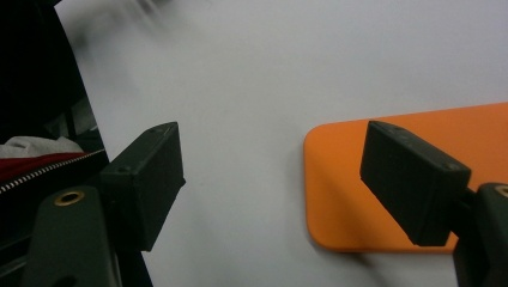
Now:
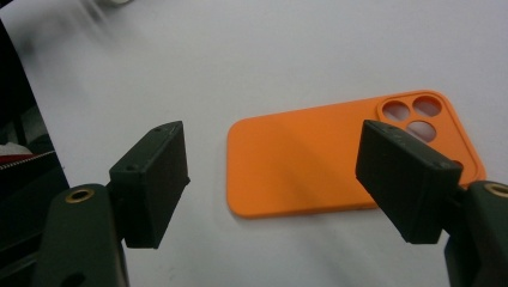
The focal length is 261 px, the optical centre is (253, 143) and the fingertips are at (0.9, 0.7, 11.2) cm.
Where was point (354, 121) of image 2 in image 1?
[479, 131]
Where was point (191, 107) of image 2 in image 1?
[254, 107]
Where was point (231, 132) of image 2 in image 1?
[308, 139]
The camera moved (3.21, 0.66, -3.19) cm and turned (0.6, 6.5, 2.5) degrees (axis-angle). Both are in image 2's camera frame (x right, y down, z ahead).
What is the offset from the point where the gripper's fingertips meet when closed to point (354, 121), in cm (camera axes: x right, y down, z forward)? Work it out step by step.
In image 1: (479, 131)
Lens distortion: small
With the camera's turn undone = (479, 131) rotated by (-0.6, -6.5, -2.5) degrees = (431, 126)
Shift in x = 431 − 354 = 77 px
Pixels from centre = 431 − 253 = 178 px
Depth = (focal length × move right − pixels from centre × move ahead) ÷ shift = (261 × 3.21 − 178 × (-3.19)) ÷ 77 = (837.81 − (-567.82)) ÷ 77 = 1405.63 ÷ 77 = 18.3 cm
Right of the camera = (x − centre x) × depth ÷ focal length = (354 − 253) × 18.3 ÷ 261 = 7.1 cm
Down from the camera = (y − centre y) × depth ÷ focal length = (121 − 143) × 18.3 ÷ 261 = -1.5 cm
Offset = (right, down, depth) − fingertips = (7.1, -1.5, 18.3) − (0.9, 0.7, 11.2) = (6.2, -2.2, 7.1) cm
If I closed now, would that point be between the fingertips? no
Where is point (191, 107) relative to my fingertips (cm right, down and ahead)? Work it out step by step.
In image 1: (254, 107)
Lens distortion: small
With the camera's turn undone = (254, 107) rotated by (-0.6, -6.5, -2.5) degrees = (223, 110)
Shift in x = 223 − 191 = 32 px
Pixels from centre = 223 − 253 = -30 px
Depth = (focal length × move right − pixels from centre × move ahead) ÷ shift = (261 × 3.21 − (-30) × (-3.19)) ÷ 32 = (837.81 − 95.7) ÷ 32 = 742.11 ÷ 32 = 23.2 cm
Right of the camera = (x − centre x) × depth ÷ focal length = (191 − 253) × 23.2 ÷ 261 = -5.5 cm
Down from the camera = (y − centre y) × depth ÷ focal length = (107 − 143) × 23.2 ÷ 261 = -3.2 cm
Offset = (right, down, depth) − fingertips = (-5.5, -3.2, 23.2) − (0.9, 0.7, 11.2) = (-6.4, -3.9, 12.0) cm
If I closed now, would that point be between the fingertips? no
